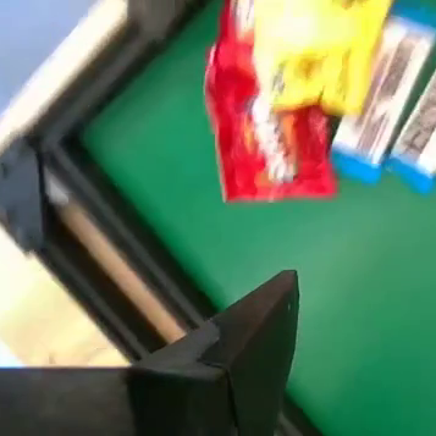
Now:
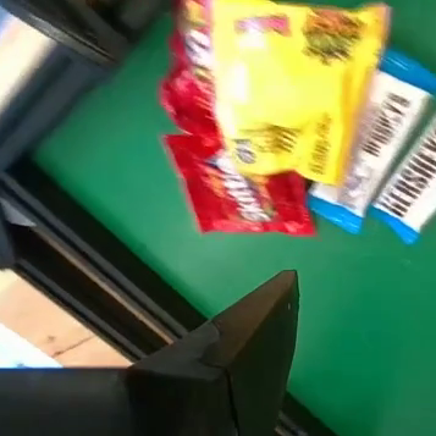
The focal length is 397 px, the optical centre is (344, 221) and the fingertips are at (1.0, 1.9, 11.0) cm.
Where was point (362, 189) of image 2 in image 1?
[378, 136]
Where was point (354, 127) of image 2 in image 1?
[372, 64]
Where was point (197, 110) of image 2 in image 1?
[238, 71]
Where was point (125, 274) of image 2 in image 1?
[148, 251]
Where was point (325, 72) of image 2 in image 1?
[346, 13]
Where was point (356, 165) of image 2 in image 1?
[373, 108]
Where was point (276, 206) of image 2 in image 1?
[300, 160]
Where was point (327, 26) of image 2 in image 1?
out of view
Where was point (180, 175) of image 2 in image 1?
[216, 133]
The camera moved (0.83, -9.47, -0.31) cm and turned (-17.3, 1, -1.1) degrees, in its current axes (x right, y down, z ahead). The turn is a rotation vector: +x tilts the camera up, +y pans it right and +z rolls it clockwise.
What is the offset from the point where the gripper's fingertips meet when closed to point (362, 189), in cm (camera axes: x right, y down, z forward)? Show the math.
Same point in image 1: (378, 136)
Lens distortion: small
Without the rotation = (378, 136) rotated by (17.3, -1, 1.1) degrees = (378, -2)
Shift in y = -2 - 189 = -191 px
Pixels from centre = -2 - 221 = -223 px
Depth = (focal length * move down - pixels from centre * move ahead) / shift = (397 * (-9.47) - (-223) * (-0.31)) / (-191) = (-3759.59 - 69.13) / (-191) = -3828.72 / (-191) = 20.0 cm
Right of the camera = (x - centre x) * depth / focal length = (362 - 344) * 20.0 / 397 = 0.9 cm
Down from the camera = (y - centre y) * depth / focal length = (189 - 221) * 20.0 / 397 = -1.6 cm
Offset = (right, down, depth) - fingertips = (0.9, -1.6, 20.0) - (1.0, 1.9, 11.0) = (-0.1, -3.5, 9.0) cm
Would closing now pinch that exact spot? no
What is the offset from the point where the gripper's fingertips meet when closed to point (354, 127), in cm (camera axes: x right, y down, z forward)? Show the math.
Same point in image 1: (372, 64)
Lens distortion: small
Without the rotation = (372, 64) rotated by (17.3, -1, 1.1) degrees = (375, -98)
Shift in y = -98 - 127 = -225 px
Pixels from centre = -98 - 221 = -319 px
Depth = (focal length * move down - pixels from centre * move ahead) / shift = (397 * (-9.47) - (-319) * (-0.31)) / (-225) = (-3759.59 - 98.89) / (-225) = -3858.48 / (-225) = 17.1 cm
Right of the camera = (x - centre x) * depth / focal length = (354 - 344) * 17.1 / 397 = 0.4 cm
Down from the camera = (y - centre y) * depth / focal length = (127 - 221) * 17.1 / 397 = -4.0 cm
Offset = (right, down, depth) - fingertips = (0.4, -4.0, 17.1) - (1.0, 1.9, 11.0) = (-0.6, -5.9, 6.1) cm
Would closing now pinch that exact spot? no
